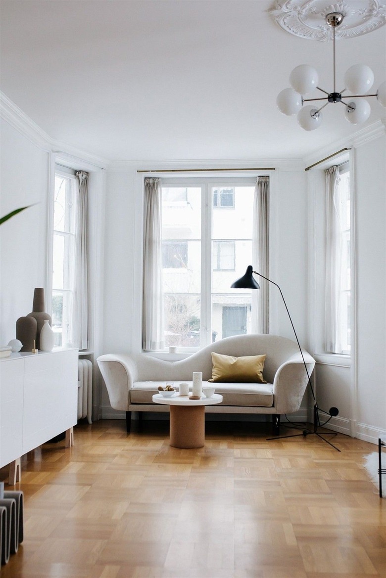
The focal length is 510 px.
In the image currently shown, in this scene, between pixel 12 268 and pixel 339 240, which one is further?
pixel 339 240

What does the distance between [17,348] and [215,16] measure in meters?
2.61

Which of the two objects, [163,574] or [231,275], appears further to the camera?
[231,275]

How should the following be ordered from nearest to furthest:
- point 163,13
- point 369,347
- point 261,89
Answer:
1. point 163,13
2. point 261,89
3. point 369,347

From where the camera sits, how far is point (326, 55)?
333 cm

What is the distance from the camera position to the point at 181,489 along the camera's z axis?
3.29 metres

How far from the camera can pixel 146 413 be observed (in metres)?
5.60

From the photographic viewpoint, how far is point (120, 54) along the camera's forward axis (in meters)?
3.34

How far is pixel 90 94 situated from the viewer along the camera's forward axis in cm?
396

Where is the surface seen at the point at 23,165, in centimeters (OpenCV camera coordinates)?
(-150, -109, 450)

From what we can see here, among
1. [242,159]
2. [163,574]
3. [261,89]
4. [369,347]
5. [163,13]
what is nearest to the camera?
[163,574]

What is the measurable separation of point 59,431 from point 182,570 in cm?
221

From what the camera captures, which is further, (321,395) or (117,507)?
(321,395)

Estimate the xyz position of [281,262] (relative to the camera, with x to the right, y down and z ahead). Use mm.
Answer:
(977, -290, 5648)

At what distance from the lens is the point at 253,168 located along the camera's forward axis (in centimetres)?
573

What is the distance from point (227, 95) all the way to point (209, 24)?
1.01 m

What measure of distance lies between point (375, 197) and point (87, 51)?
9.10 feet

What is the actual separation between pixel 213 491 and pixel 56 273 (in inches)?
119

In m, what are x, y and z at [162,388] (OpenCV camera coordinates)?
(-0.28, 0.88, 4.54)

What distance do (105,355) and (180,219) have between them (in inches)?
71.4

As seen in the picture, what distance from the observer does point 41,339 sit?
4117mm

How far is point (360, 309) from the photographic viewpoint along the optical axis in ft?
15.6

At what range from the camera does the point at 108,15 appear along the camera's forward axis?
9.47ft
